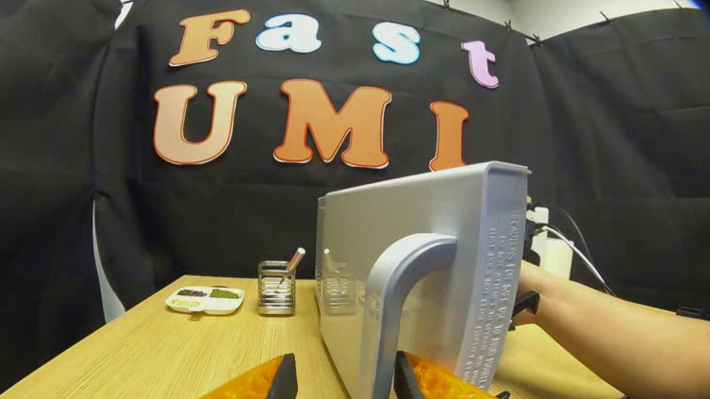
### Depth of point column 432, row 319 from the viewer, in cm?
13.4 centimetres

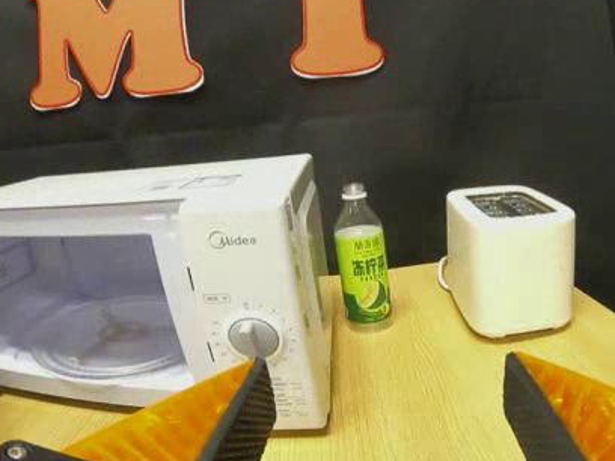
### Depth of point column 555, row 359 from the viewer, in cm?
46.4 centimetres

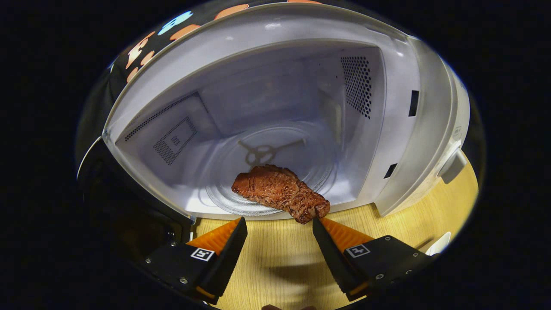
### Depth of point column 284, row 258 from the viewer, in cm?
14.5 centimetres

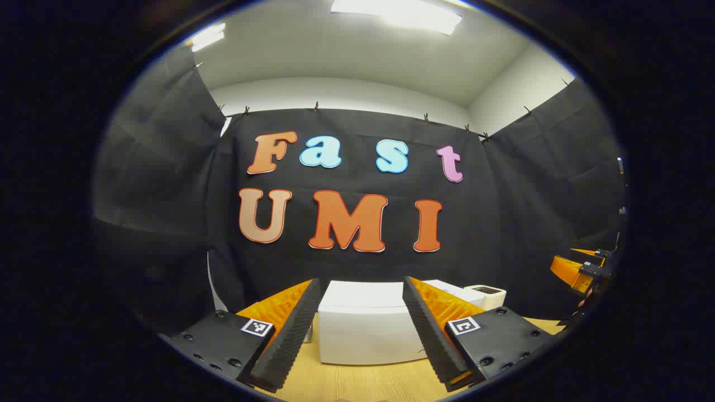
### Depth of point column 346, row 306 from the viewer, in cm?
33.2 centimetres

